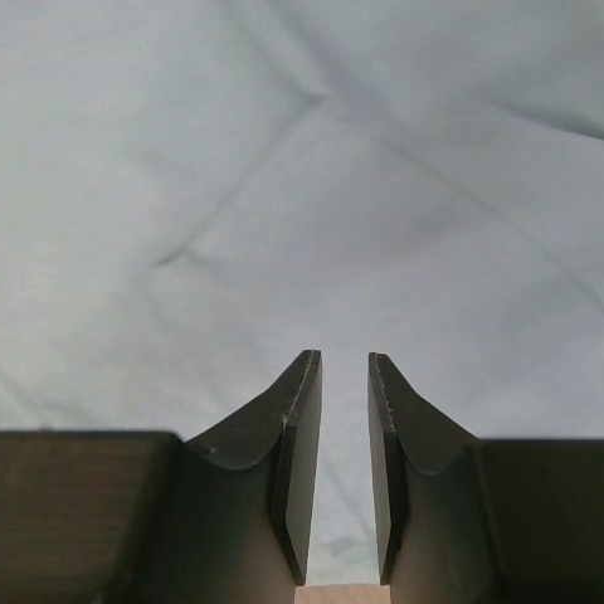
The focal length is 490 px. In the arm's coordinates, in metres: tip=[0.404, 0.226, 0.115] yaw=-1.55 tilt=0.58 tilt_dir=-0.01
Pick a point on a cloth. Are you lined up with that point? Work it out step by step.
Cloth: at (203, 189)
Where the gripper would land: (342, 281)
Offset right in the image ≈ -0.064 m
Offset up in the image ≈ 0.044 m
Image right, in the arm's axes = (cos(yaw), sin(yaw)) = (cos(-1.55), sin(-1.55)) = (0.021, -1.000)
Image up, in the arm's axes = (-sin(yaw), cos(yaw)) = (1.000, 0.021)
Move = offset right × image right + offset up × image up = -0.064 × (0.021, -1.000) + 0.044 × (1.000, 0.021) = (0.043, 0.065) m
Target = tip + move = (0.404, 0.226) + (0.043, 0.065) = (0.447, 0.291) m
Length of the move = √(0.043² + 0.065²) = 0.078 m
Lined up (within 0.02 m)? 0.078 ≥ 0.02, so no
